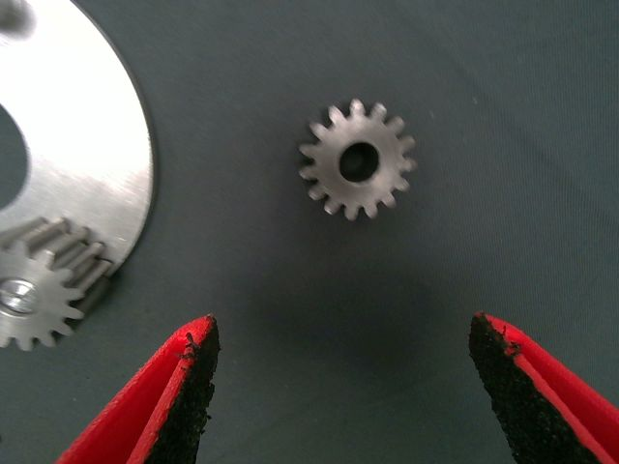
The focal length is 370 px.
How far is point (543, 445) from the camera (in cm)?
6.9
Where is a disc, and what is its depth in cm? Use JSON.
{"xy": [92, 175], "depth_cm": 14.0}
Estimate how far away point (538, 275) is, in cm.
18.5
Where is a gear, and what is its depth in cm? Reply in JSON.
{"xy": [39, 290], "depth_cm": 12.4}
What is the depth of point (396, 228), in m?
0.168
